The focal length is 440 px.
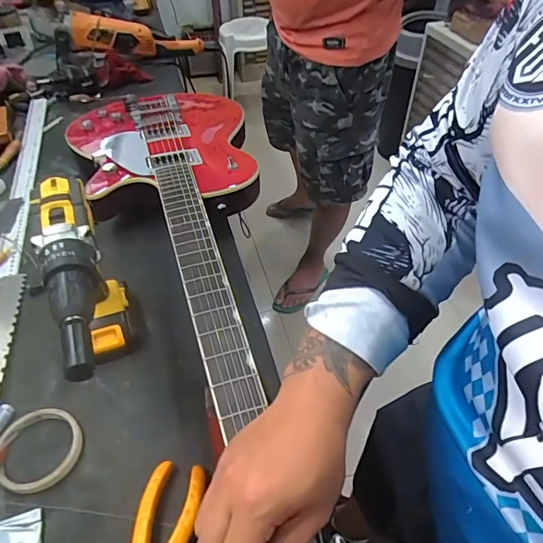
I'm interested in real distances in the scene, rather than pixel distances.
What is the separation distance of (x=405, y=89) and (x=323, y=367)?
5.440 ft

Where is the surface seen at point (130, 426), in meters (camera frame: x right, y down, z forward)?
(-0.157, 0.173, 0.485)

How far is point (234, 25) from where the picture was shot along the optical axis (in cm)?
220.4

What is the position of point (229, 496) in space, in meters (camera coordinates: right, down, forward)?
(-0.026, 0.141, 0.273)

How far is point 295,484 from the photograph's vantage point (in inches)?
10.64

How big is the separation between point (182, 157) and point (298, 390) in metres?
0.49

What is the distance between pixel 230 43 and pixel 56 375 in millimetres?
2213

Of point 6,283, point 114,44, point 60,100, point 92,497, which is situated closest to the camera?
point 92,497

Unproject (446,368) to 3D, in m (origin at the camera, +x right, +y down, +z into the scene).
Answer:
(0.122, 0.068, 0.307)

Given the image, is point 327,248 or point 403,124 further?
point 403,124

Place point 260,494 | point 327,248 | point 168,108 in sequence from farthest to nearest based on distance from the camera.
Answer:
point 327,248 > point 168,108 > point 260,494

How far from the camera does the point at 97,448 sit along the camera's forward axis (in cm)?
46.8

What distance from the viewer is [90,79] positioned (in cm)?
97.8

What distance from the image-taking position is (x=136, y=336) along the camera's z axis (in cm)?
54.5

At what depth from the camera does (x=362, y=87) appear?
1031mm

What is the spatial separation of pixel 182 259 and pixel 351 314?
0.857ft

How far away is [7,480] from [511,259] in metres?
0.49

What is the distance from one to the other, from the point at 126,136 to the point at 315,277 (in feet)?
3.24

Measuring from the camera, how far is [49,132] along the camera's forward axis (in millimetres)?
936

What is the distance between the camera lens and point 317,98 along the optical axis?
3.465 feet

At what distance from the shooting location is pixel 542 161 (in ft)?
0.62

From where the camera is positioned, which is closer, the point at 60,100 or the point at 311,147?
the point at 60,100

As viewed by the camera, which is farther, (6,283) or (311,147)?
(311,147)
